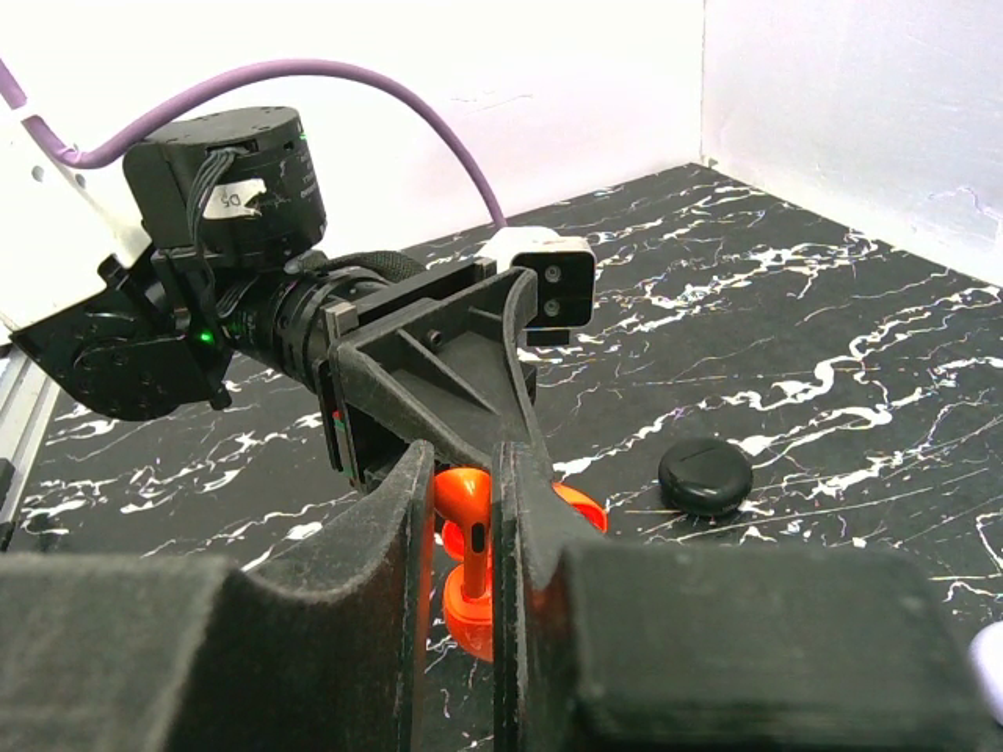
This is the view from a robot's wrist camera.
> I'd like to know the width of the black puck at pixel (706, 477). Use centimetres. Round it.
5 cm
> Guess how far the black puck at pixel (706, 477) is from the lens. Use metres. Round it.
0.33 m
